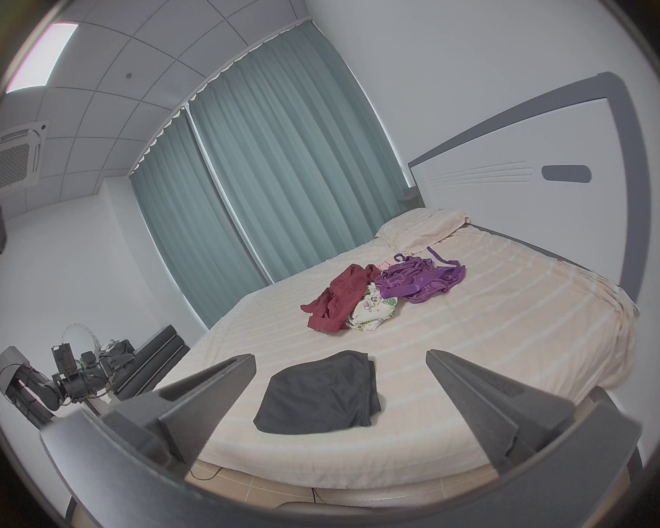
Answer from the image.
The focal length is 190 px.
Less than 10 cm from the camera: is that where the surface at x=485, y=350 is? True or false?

false

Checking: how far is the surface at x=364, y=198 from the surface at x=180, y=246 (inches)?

95.4 in

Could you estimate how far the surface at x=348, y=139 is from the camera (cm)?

155.7 cm

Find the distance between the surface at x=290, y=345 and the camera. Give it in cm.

70.5 cm

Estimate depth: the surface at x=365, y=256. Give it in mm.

1227 mm

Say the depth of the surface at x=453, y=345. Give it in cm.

36.6 cm

